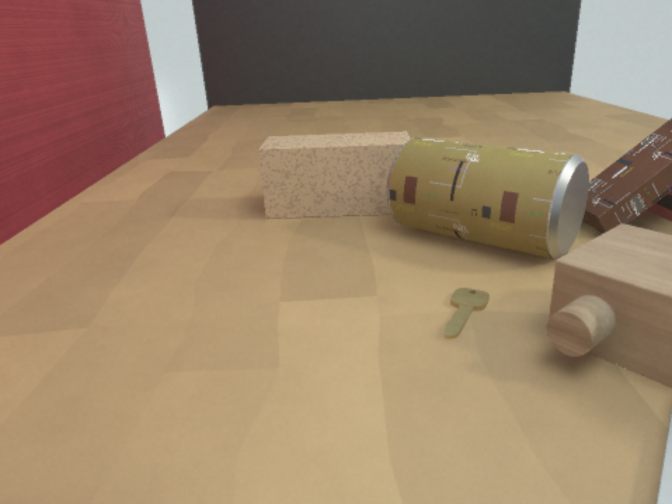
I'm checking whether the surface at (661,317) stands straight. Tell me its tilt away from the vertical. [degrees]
0°
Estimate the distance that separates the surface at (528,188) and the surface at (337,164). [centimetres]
16 centimetres
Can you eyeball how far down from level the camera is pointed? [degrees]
23°
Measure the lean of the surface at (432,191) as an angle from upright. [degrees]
12°
